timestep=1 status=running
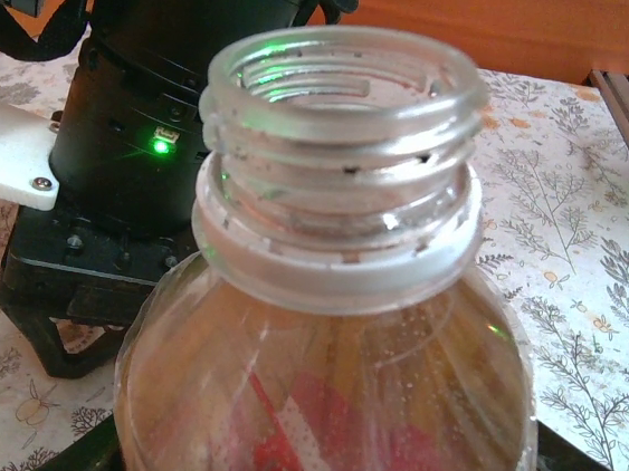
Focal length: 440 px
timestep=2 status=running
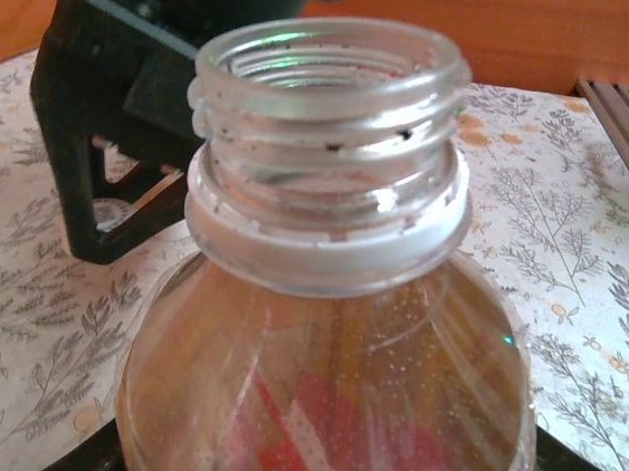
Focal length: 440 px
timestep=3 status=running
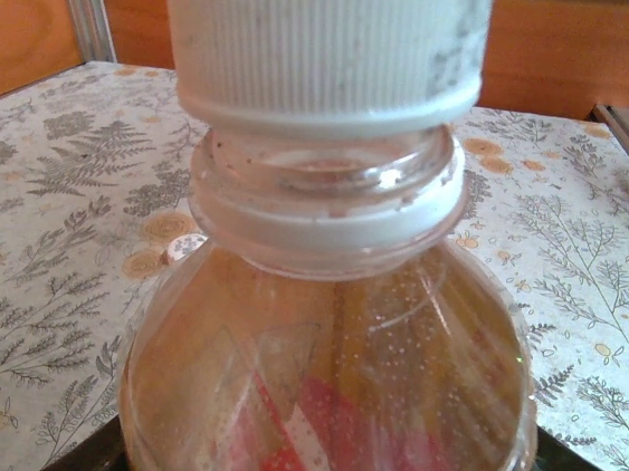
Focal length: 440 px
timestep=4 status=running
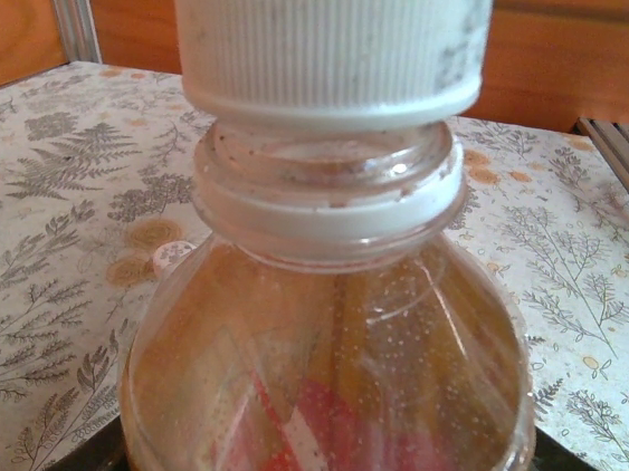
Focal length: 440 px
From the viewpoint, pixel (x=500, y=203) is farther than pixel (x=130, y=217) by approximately 59 millimetres.
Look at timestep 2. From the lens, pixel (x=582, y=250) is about 310 millimetres away.
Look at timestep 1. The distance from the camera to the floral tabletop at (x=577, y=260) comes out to 299 millimetres.
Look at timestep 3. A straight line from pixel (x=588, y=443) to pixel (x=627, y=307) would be 115 millimetres long.
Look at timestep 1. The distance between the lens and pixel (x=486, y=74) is 561 millimetres.
